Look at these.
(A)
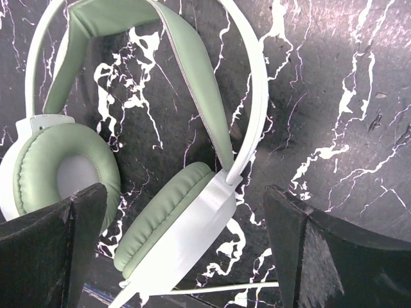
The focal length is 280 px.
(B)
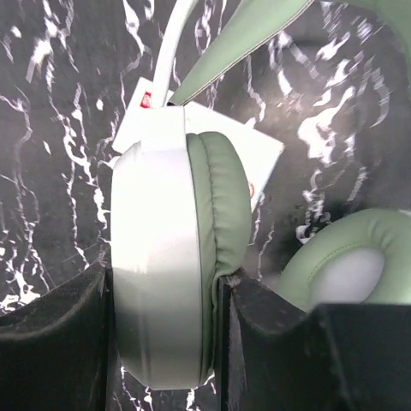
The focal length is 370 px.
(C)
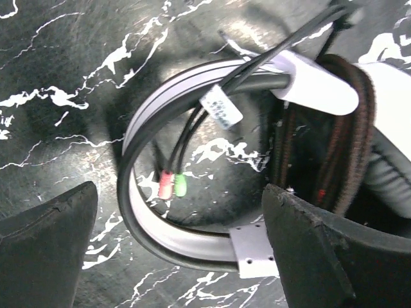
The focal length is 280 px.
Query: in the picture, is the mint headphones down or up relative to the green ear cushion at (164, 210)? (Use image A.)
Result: Up
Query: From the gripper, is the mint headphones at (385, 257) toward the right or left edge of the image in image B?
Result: Right
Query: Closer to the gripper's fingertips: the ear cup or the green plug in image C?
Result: The green plug
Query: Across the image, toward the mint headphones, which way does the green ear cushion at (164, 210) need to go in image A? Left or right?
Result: Left
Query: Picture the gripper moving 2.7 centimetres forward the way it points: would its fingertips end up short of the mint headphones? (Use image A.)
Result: Yes
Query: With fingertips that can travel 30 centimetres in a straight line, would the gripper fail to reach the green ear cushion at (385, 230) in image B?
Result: No
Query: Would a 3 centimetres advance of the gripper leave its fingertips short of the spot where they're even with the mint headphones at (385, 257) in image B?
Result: No
